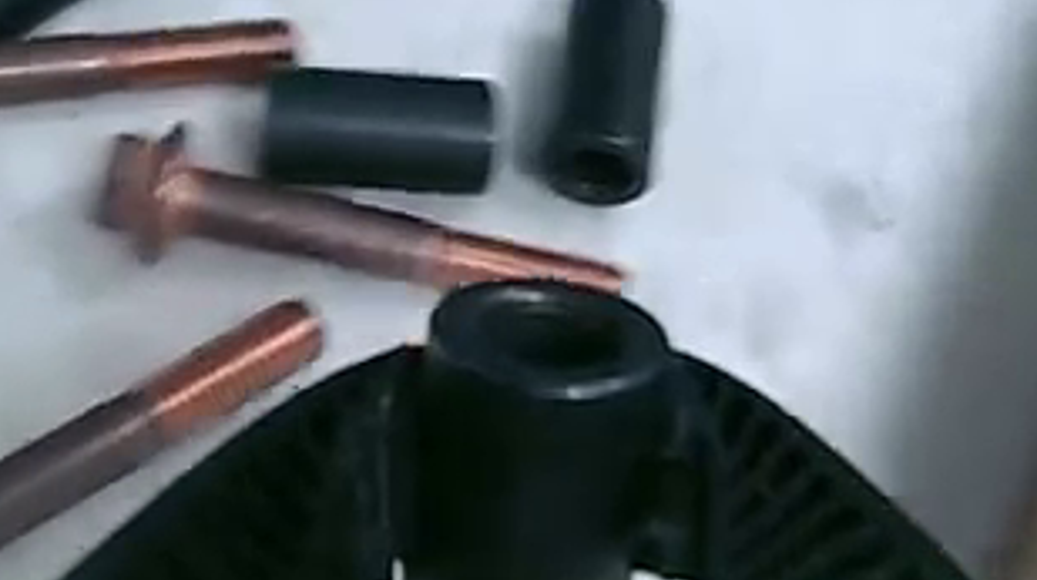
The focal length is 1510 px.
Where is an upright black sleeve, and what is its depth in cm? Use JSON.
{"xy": [518, 514], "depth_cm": 12.3}
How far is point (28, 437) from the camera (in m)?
0.193
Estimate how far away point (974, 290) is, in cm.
23.6
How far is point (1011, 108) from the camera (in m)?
0.260
